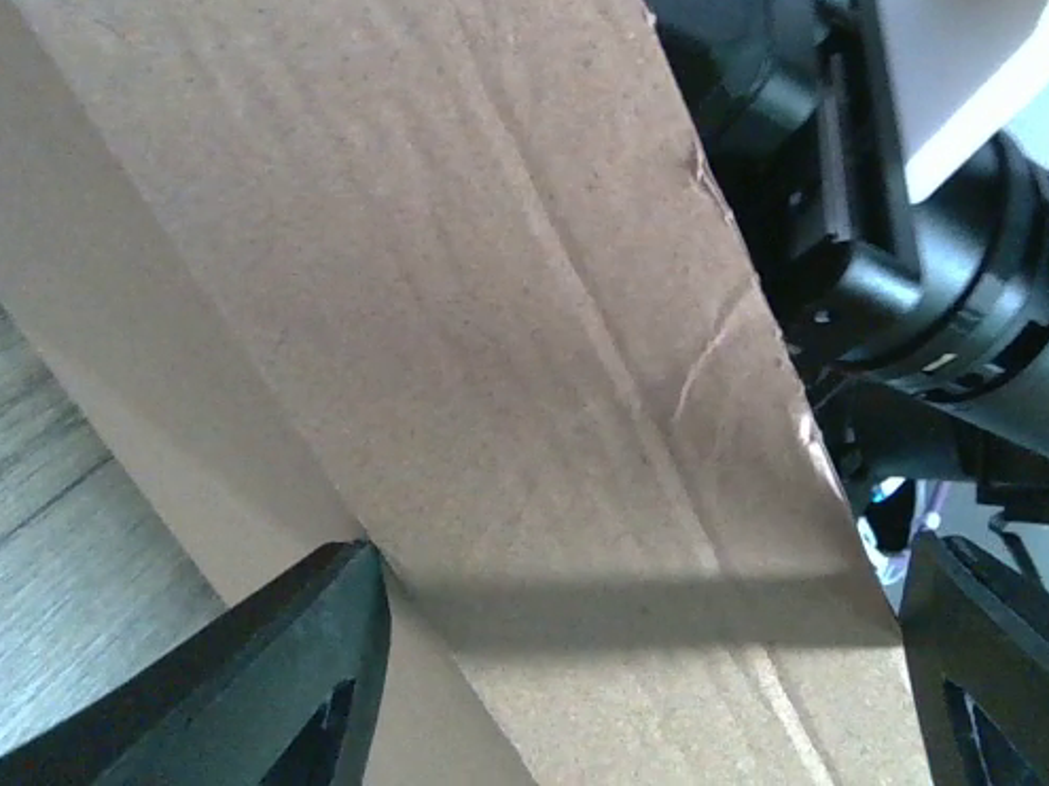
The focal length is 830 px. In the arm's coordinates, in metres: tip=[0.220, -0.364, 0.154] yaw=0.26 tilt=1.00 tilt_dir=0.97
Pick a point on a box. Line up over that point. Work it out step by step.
Box: pixel (338, 193)
Going straight down, the gripper lands at: (645, 587)
Offset right in the picture ≈ -0.037 m
Offset up in the picture ≈ 0.041 m
Picture right, in the arm's axes = (cos(yaw), sin(yaw)) = (cos(0.26), sin(0.26)) = (0.966, 0.257)
Picture up, in the arm's axes = (-sin(yaw), cos(yaw)) = (-0.257, 0.966)
Move = offset right × picture right + offset up × picture up = -0.037 × (0.966, 0.257) + 0.041 × (-0.257, 0.966) = (-0.046, 0.030) m
New position = tip + move = (0.220, -0.364) + (-0.046, 0.030) = (0.174, -0.334) m
Distance to move = √((-0.046)² + 0.030²) = 0.055 m
Already lined up (within 0.02 m)? 0.055 ≥ 0.02, so no
